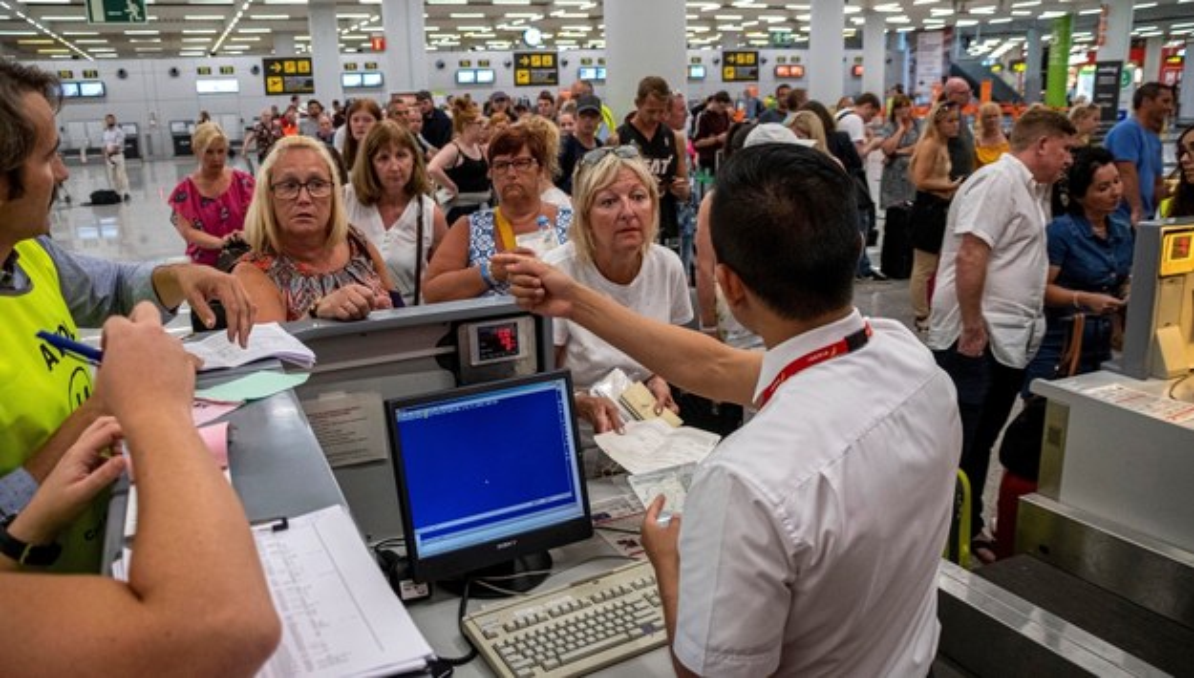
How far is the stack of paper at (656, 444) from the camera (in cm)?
209.0
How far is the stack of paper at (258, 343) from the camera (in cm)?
172.2
